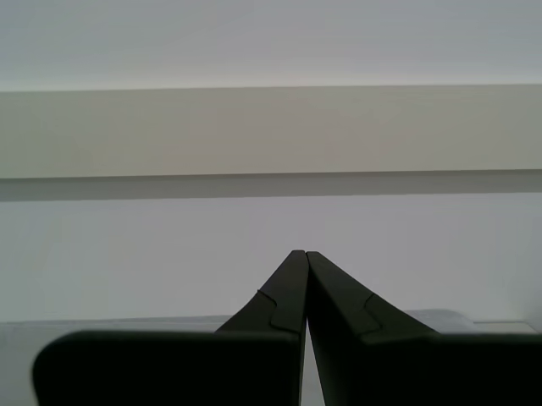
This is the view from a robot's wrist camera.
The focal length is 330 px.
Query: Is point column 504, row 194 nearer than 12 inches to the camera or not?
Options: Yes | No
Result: No
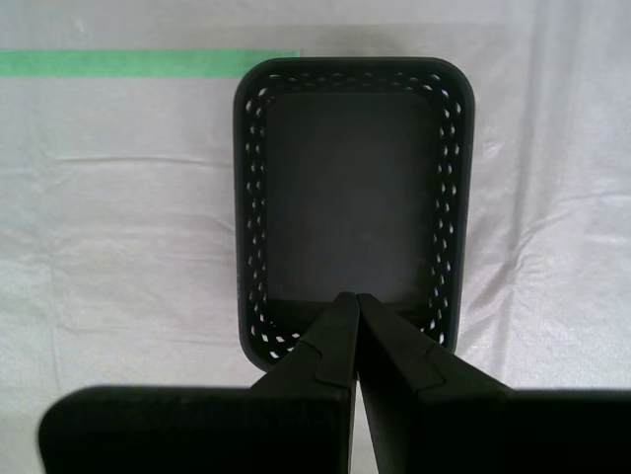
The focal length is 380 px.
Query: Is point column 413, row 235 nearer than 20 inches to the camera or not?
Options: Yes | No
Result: Yes
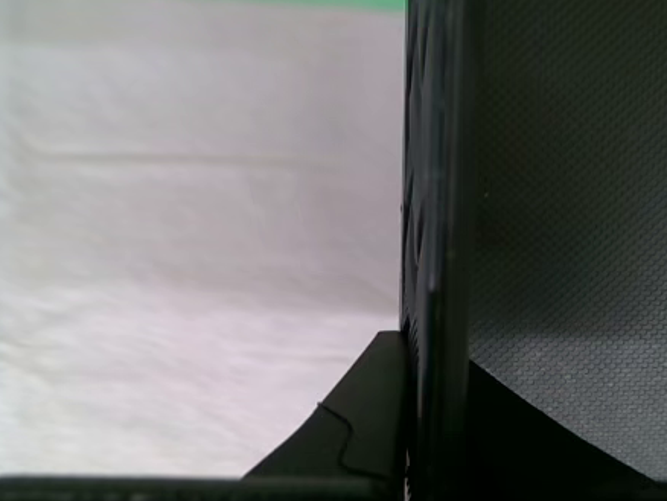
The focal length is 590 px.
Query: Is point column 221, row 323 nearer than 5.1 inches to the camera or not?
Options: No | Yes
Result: No
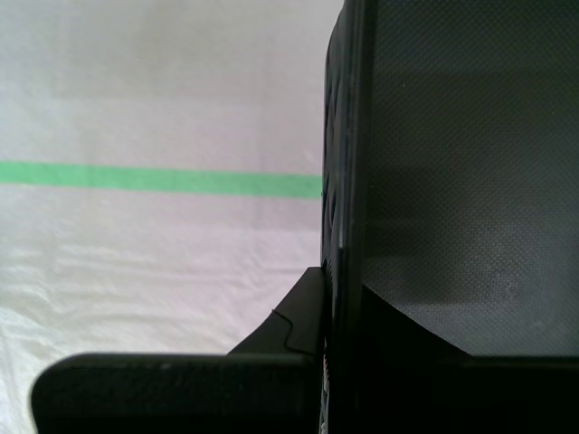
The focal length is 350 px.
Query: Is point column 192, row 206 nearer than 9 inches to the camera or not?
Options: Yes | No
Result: No
